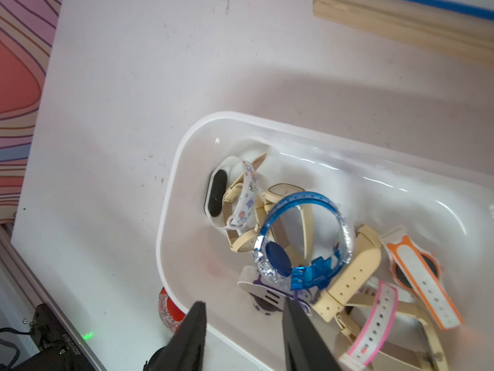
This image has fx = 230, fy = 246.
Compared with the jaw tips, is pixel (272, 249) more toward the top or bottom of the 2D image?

Top

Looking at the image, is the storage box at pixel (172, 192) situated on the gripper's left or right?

Left

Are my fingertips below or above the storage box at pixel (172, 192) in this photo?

Below

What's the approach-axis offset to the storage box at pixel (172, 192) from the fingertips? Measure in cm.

About 11.8 cm

